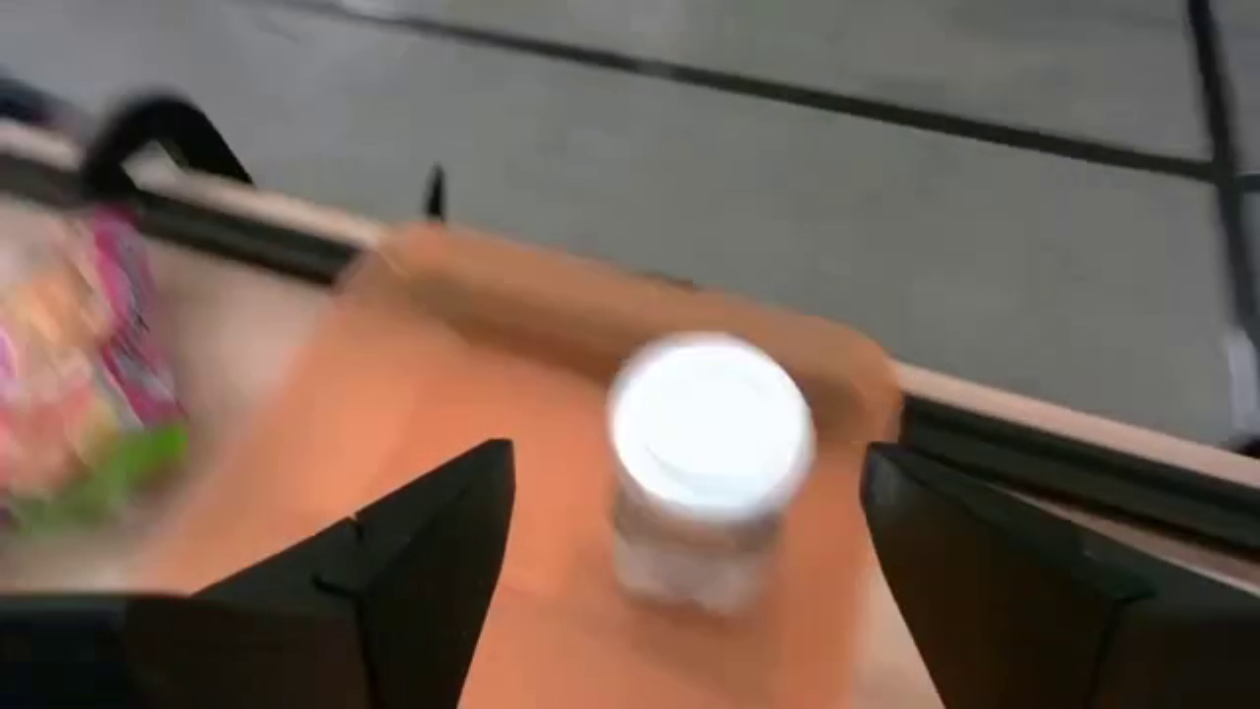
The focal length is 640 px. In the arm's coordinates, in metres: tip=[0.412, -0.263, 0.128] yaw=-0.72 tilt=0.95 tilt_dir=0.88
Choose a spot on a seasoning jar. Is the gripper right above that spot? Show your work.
Seasoning jar: pixel (711, 426)
Spot straight below the gripper: (685, 540)
Gap right in the image ≈ 0.007 m
Gap up in the image ≈ 0.022 m
Image right, in the arm's axes = (cos(yaw), sin(yaw)) = (cos(-0.72), sin(-0.72)) = (0.752, -0.659)
Image up, in the arm's axes = (-sin(yaw), cos(yaw)) = (0.659, 0.752)
Move = gap right × image right + gap up × image up = 0.007 × (0.752, -0.659) + 0.022 × (0.659, 0.752) = (0.020, 0.012) m
Target = tip + move = (0.412, -0.263) + (0.020, 0.012) = (0.432, -0.251) m
Distance to move = √(0.020² + 0.012²) = 0.023 m
Lined up (within 0.02 m)? 0.023 ≥ 0.02, so no
